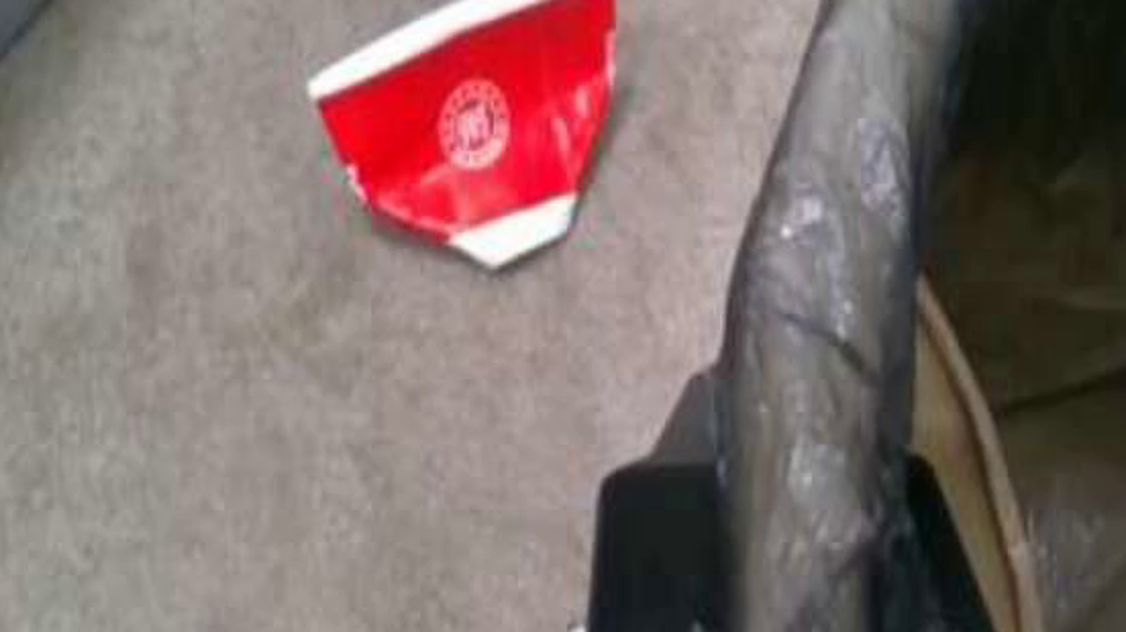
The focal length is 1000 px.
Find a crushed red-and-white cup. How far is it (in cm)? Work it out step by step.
Pixel: (464, 117)
Opposite edges: (357, 191), (613, 69)
Size in pixels = √((613 − 357)² + (191 − 69)²) = 284 px
True size ≈ 14.4 cm
Depth = focal length × true size / size in pixels = 1000 × 14.4 / 284 = 50.7 cm
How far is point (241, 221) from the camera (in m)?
0.547
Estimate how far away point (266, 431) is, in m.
0.495
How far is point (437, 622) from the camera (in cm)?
45.5
